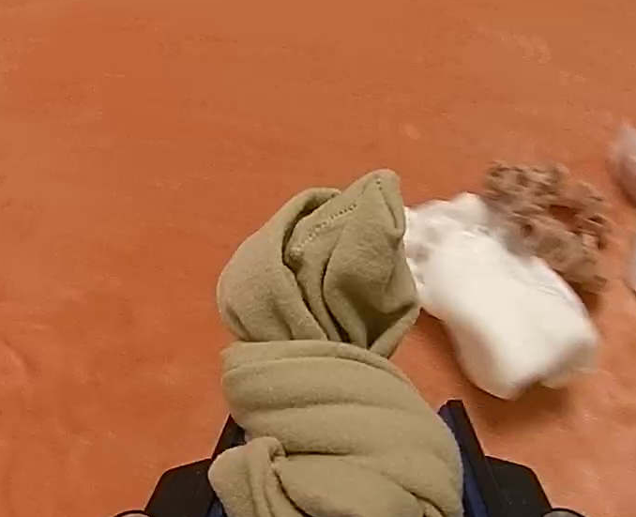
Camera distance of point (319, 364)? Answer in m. 0.091 meters
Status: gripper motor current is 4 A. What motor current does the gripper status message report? The gripper motor current is reported as 4 A.
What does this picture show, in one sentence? A gripper holds a bundled olive-tan cloth over an orange surface, with a white bundle and a brown scrunched item nearby.
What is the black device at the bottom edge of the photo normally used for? Gripping and picking up objects
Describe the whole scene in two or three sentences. A twisted olive-tan cloth is held at the bottom of the view, between dark gripper jaws. To its right lie a soft white bundle and a brown scrunched ring, with something pale just visible at the right edge. Everything is set against a plain orange surface.
